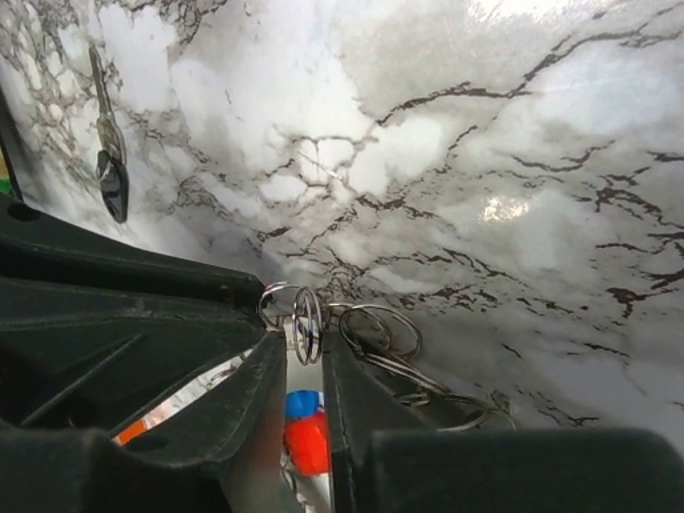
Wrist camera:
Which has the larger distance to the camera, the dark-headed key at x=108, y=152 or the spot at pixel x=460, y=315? That would be the dark-headed key at x=108, y=152.
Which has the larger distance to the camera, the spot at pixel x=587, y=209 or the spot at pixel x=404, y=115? That would be the spot at pixel x=404, y=115.
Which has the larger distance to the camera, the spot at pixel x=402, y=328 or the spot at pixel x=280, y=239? That would be the spot at pixel x=280, y=239.
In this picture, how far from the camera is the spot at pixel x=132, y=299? About 0.150 m from the camera.
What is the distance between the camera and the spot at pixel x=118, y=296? Approximately 0.149 m.
